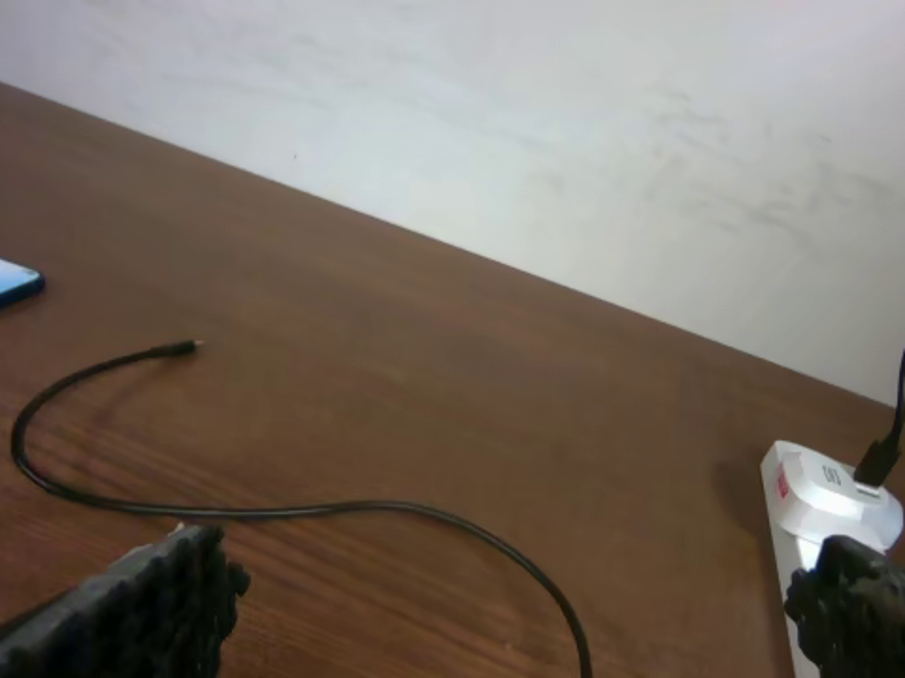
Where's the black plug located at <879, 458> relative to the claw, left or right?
Right
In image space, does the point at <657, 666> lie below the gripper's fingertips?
Yes
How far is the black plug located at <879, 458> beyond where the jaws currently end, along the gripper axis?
8.8 inches
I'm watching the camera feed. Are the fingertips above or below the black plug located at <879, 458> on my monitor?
Below
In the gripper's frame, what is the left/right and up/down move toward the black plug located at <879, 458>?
Right 8.1 inches, down 5.5 inches
